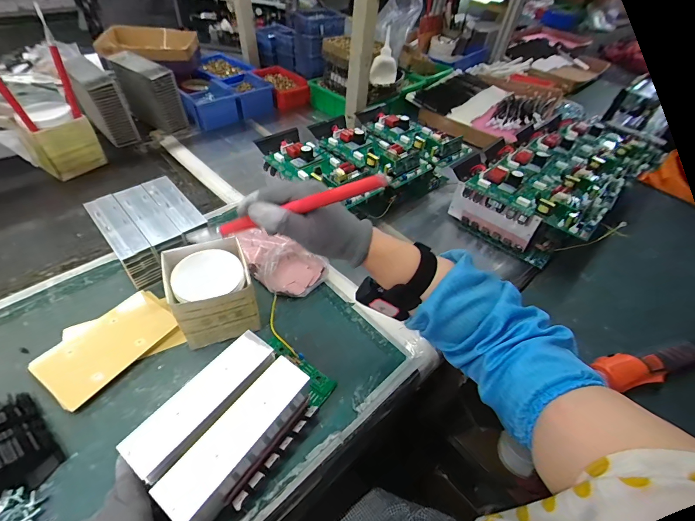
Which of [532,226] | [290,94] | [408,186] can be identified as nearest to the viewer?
[532,226]

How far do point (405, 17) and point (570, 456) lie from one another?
3.594ft

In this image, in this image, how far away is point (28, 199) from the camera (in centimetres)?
71.4

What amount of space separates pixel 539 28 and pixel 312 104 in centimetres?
152.6

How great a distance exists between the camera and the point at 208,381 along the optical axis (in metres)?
0.380

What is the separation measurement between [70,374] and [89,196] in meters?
0.441

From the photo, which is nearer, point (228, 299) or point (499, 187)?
point (228, 299)

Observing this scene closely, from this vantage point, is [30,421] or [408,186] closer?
[30,421]

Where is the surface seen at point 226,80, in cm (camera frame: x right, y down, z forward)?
(-36.7, -54.4, 102.7)

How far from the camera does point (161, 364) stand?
0.481 m

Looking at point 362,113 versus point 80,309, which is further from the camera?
point 362,113

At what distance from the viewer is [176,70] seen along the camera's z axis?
1088 millimetres

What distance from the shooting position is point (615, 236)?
786 millimetres

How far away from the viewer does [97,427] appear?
1.382ft

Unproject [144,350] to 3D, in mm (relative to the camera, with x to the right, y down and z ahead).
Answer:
(-291, 130, 486)

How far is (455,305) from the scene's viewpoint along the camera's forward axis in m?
0.363

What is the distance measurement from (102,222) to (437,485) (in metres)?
0.941

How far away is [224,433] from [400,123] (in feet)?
2.323

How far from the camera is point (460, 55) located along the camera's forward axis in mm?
1264

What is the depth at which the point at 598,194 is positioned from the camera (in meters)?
0.679

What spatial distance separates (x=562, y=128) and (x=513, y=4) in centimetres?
61.3

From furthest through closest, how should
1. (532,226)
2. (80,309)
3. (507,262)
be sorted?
(507,262)
(532,226)
(80,309)

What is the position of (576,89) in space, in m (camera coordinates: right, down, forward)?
(0.808, -0.603, 1.198)
